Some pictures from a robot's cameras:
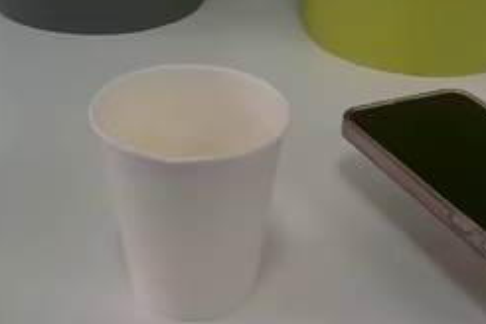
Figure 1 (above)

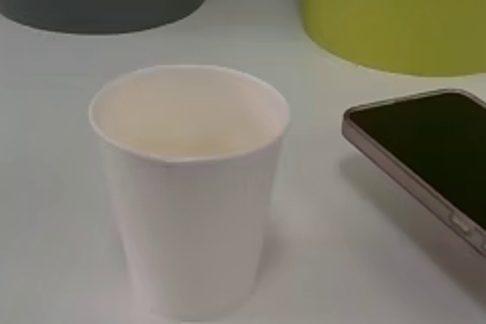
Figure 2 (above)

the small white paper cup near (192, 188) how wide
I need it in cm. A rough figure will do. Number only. 6
